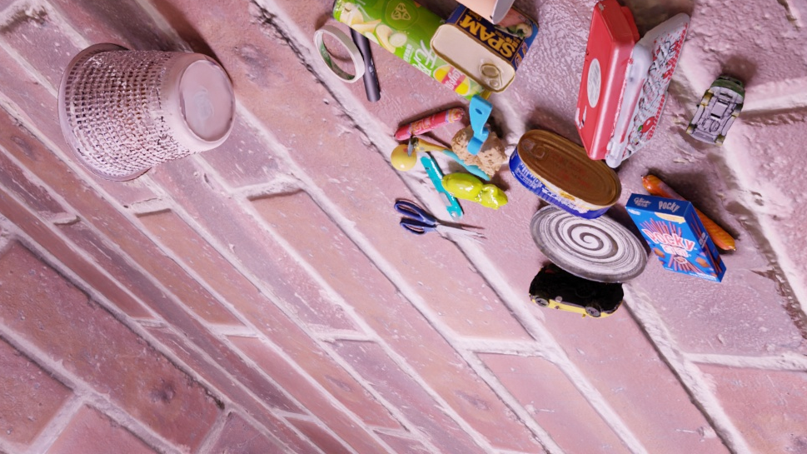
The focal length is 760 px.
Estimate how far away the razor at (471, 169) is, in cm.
111.4
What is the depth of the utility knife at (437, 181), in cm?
119.5
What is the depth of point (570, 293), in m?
1.177
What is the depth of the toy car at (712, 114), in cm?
83.5
